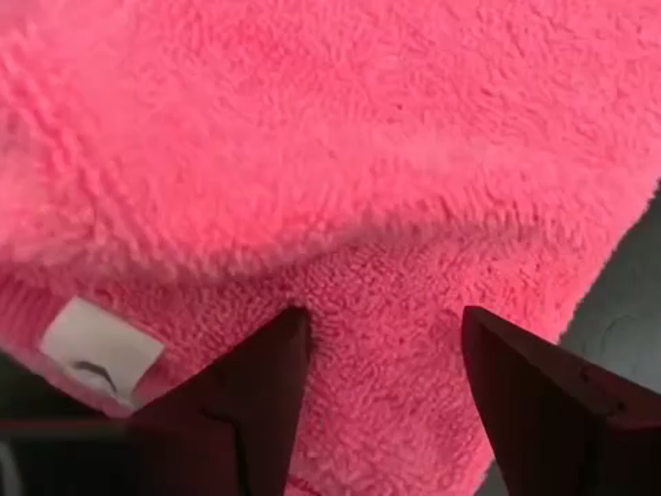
[request] How far away does the point at 79,37 sit from the point where this was shot?
[reply] approximately 89 mm
[request] How far apart, point to point, are the point at 530,36 and the point at 566,196?
[reply] approximately 41 mm
[request] Which is the more faraway one, the point at 530,36 or the point at 621,263?
[reply] the point at 621,263
